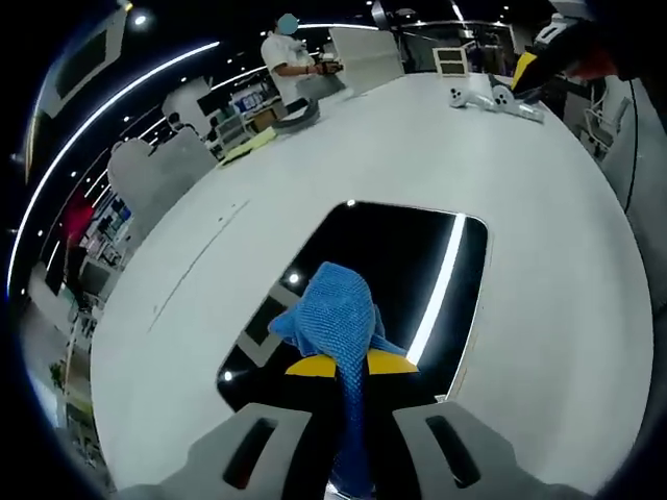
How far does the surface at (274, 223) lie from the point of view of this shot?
27.3 cm.
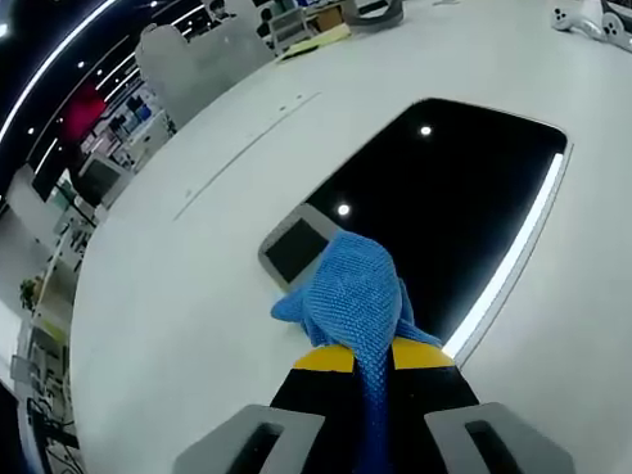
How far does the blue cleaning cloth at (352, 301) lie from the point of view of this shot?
11.2 cm.
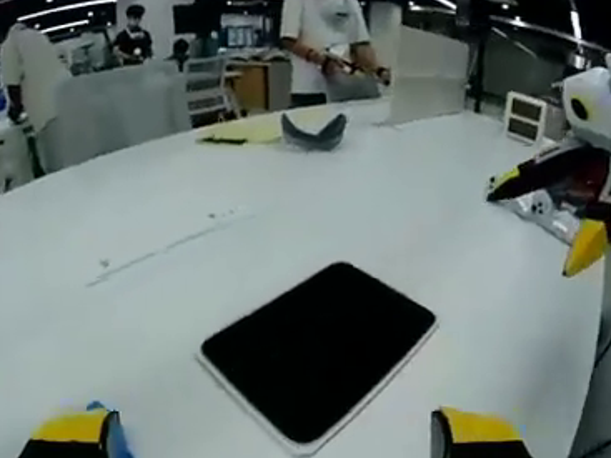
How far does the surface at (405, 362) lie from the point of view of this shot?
33.3 cm.
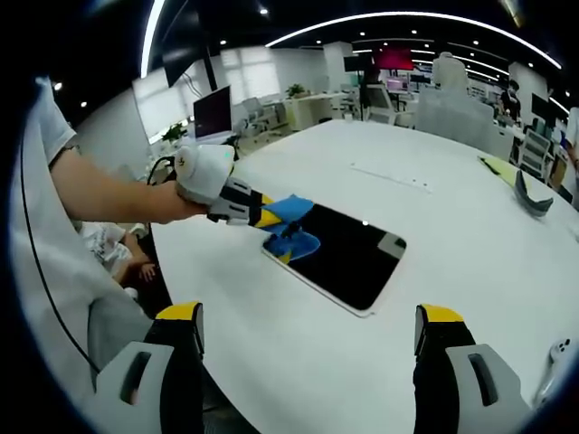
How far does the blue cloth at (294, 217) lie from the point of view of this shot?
32.9 cm.
